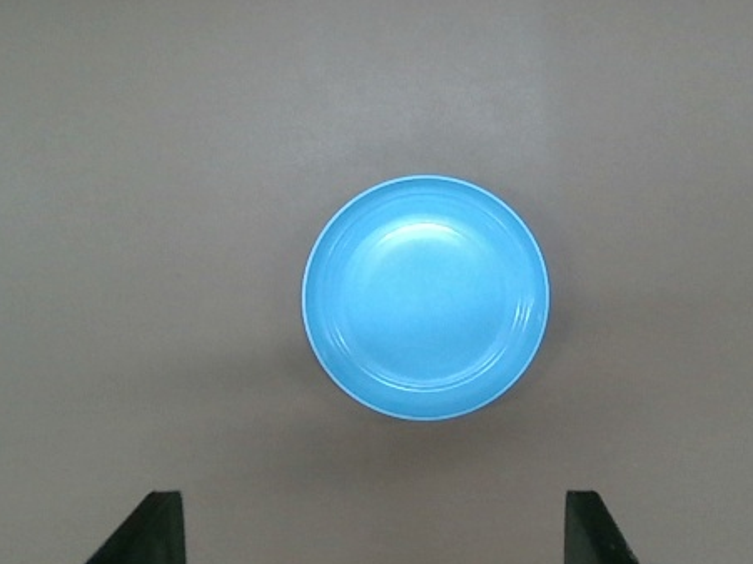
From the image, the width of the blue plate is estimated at 20 cm.
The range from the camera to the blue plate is 54 cm.
